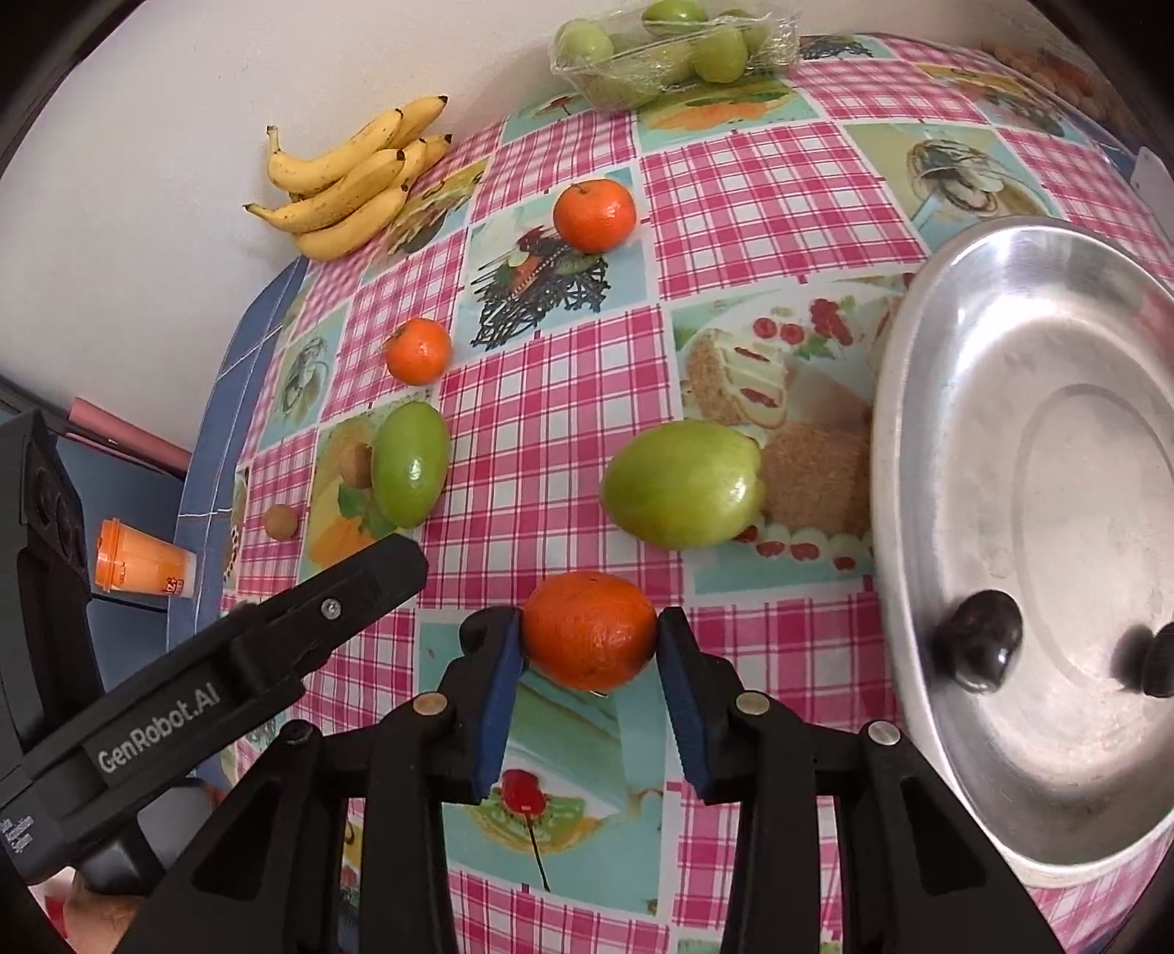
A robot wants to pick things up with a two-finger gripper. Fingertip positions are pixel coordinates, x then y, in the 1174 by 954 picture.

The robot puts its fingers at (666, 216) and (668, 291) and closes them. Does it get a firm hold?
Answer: No

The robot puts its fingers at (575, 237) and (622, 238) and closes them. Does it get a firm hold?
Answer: No

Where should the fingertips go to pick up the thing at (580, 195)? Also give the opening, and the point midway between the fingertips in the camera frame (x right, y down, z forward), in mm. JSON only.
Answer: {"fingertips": [[558, 245], [649, 226]], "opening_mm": 51, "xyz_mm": [8, -134, 195]}

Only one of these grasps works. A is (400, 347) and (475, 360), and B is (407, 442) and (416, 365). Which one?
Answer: A

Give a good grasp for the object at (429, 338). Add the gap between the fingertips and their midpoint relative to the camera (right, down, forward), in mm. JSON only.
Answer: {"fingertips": [[398, 406], [459, 313]], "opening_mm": 61, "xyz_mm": [-85, -79, 226]}

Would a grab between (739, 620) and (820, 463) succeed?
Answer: No

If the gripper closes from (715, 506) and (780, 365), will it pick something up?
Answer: No

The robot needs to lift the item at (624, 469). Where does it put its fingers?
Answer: [[680, 589], [689, 417]]

